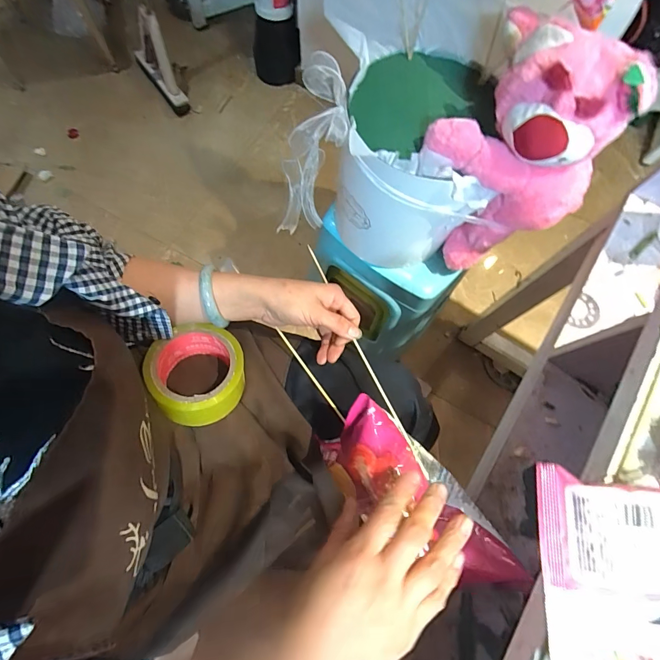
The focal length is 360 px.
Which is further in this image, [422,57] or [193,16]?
[193,16]

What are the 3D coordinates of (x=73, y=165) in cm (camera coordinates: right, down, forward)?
(-92.5, -59.5, 125.1)

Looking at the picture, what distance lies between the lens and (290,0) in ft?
3.873

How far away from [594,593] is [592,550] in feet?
0.075

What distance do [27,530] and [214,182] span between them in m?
1.243

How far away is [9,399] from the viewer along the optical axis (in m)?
0.192

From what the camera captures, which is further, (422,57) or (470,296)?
(470,296)

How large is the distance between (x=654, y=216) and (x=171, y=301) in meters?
0.657

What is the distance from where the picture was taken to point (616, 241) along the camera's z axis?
0.519 meters

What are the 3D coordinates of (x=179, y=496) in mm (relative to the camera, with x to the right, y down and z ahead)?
(-155, 170, 369)

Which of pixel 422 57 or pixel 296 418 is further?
pixel 422 57

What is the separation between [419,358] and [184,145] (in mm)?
1112

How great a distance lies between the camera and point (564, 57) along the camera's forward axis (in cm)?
35.4

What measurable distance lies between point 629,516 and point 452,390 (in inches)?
33.36

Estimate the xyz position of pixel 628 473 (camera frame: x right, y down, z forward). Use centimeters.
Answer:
(21.0, 10.0, 27.1)

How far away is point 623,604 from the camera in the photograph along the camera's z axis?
221 millimetres

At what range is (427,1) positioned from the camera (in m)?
0.480

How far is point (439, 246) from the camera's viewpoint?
0.659 m

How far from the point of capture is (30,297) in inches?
7.73

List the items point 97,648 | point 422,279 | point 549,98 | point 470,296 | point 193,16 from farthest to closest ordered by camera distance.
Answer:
point 193,16
point 470,296
point 422,279
point 549,98
point 97,648

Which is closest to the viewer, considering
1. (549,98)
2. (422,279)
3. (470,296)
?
(549,98)

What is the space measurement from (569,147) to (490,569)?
0.405m

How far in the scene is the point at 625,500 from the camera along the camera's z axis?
23.2cm
